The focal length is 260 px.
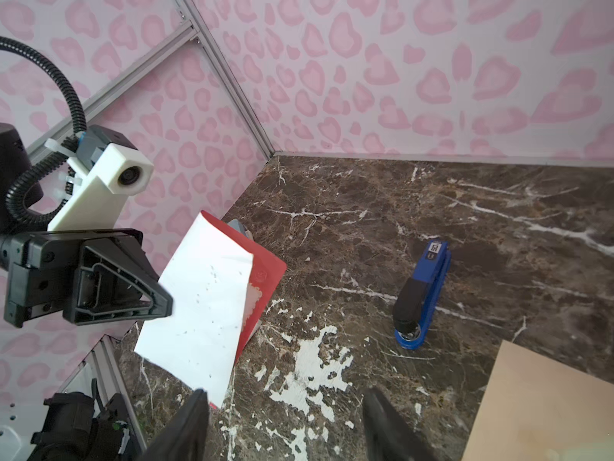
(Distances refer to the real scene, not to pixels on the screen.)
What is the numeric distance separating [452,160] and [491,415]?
0.403 meters

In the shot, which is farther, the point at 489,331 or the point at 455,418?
the point at 489,331

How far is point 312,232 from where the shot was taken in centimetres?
57.1

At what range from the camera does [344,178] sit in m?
0.637

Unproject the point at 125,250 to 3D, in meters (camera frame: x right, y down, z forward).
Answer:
(-0.154, 0.016, 0.205)

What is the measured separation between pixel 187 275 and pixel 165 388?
428mm

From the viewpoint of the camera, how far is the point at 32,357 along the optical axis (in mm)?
554

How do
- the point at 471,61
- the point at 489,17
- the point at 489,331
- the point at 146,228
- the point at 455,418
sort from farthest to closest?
1. the point at 146,228
2. the point at 471,61
3. the point at 489,17
4. the point at 489,331
5. the point at 455,418

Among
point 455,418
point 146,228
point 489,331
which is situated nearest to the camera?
point 455,418

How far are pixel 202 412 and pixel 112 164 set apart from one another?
182 millimetres

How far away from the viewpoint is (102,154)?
18.5cm

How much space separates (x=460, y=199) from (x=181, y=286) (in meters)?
0.464

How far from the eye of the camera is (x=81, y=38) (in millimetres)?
519

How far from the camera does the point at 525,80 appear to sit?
0.415 metres

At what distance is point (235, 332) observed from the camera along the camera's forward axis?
181 mm

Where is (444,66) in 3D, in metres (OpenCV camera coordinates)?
(0.227, -0.257, 0.456)

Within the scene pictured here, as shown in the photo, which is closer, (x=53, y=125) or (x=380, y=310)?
(x=380, y=310)

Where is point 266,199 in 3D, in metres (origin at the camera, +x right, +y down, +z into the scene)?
(-0.117, -0.081, 0.726)

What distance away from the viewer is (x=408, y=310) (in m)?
0.332

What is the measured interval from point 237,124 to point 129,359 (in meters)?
0.691

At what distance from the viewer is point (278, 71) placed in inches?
25.82

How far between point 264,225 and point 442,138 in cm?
42.8

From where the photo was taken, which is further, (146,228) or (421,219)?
(146,228)
